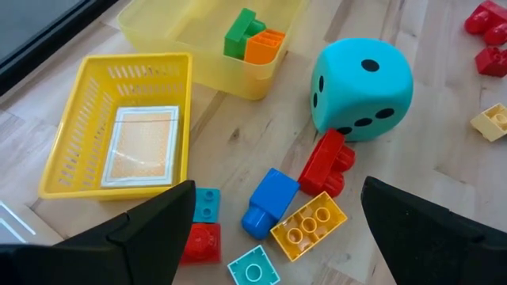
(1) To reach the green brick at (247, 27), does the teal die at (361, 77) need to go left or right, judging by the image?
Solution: Left.
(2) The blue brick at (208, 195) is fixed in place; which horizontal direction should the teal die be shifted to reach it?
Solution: Left.
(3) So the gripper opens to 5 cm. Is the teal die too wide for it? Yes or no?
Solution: Yes.
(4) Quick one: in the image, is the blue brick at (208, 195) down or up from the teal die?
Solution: Down.
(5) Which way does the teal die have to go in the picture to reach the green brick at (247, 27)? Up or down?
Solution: Up.
